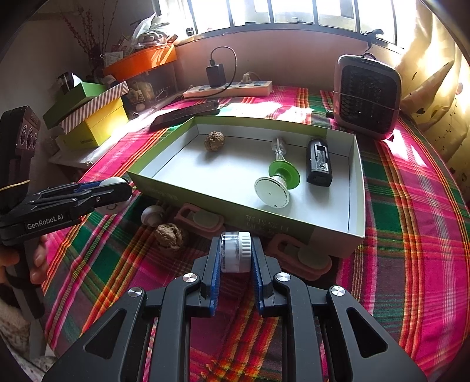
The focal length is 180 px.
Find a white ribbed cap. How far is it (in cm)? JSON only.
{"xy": [246, 252], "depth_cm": 10.5}
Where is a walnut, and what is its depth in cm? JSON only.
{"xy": [171, 234], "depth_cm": 13.6}
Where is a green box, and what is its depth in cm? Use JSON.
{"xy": [164, 191], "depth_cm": 16.7}
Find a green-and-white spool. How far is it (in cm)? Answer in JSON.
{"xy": [278, 184], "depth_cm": 14.6}
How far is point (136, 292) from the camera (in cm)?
6.5
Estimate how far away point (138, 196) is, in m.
0.213
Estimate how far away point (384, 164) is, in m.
0.185
